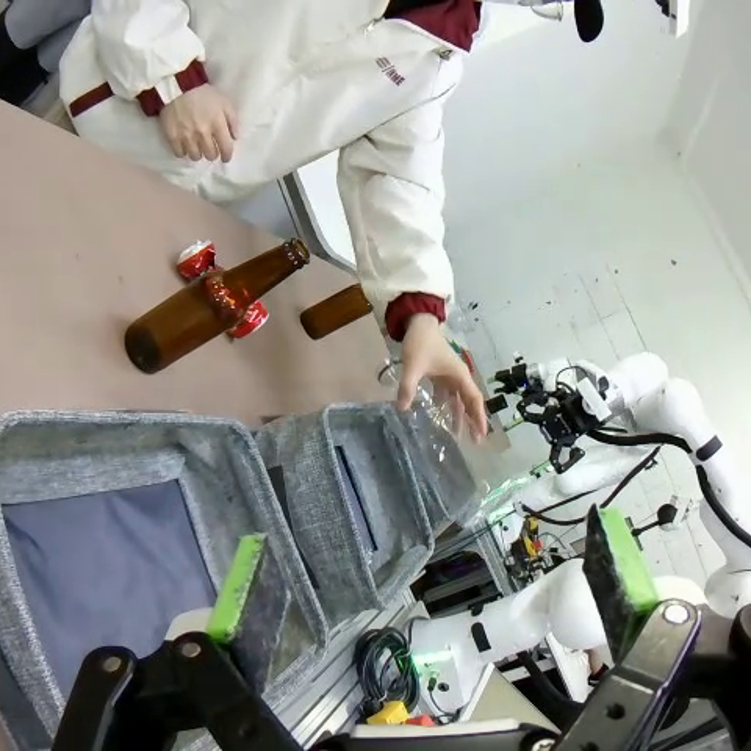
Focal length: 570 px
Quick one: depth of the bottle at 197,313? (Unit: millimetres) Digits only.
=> 469
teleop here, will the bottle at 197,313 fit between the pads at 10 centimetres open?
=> yes
